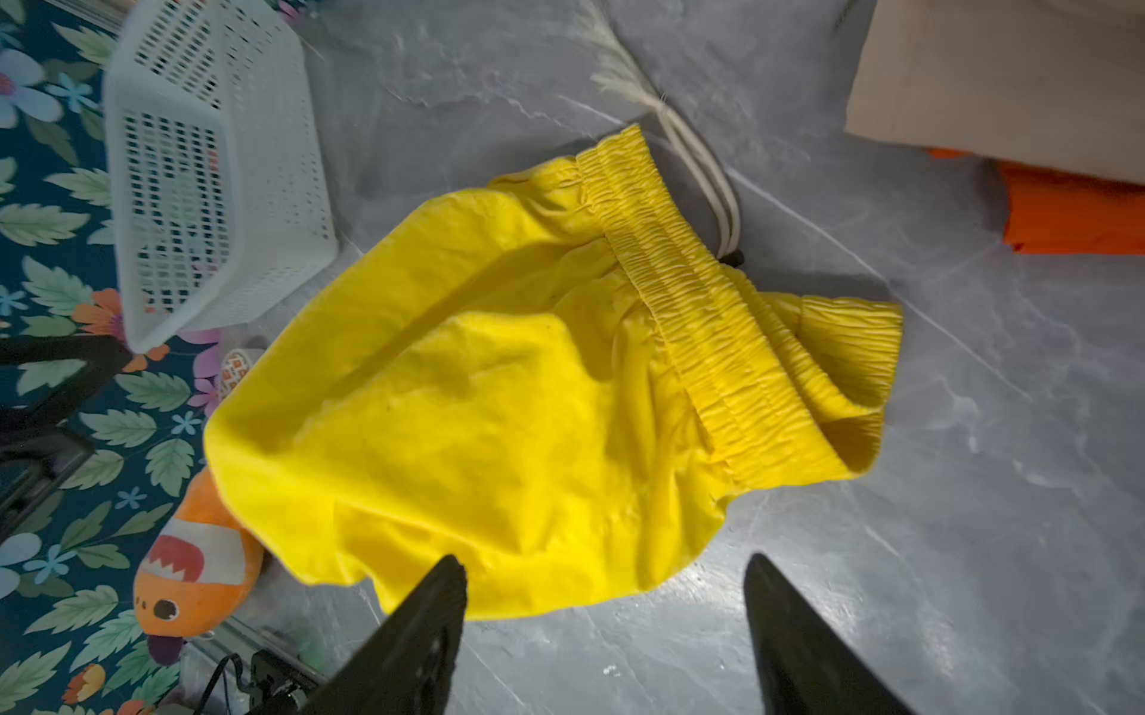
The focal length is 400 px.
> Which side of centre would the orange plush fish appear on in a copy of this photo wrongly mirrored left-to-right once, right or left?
right
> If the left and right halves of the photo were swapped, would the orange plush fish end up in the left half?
no
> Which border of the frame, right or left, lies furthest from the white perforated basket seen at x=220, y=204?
right
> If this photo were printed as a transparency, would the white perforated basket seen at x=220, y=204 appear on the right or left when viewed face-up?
left
